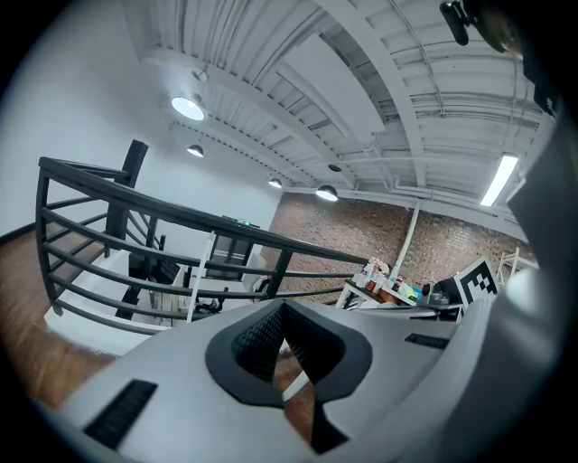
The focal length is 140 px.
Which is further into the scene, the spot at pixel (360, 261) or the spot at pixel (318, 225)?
the spot at pixel (318, 225)
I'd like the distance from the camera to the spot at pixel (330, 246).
about 4.28 metres
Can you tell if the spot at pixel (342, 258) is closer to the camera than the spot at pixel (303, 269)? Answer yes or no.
yes
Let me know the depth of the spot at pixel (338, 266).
about 3.90 metres
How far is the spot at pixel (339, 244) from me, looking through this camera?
about 4.07 metres
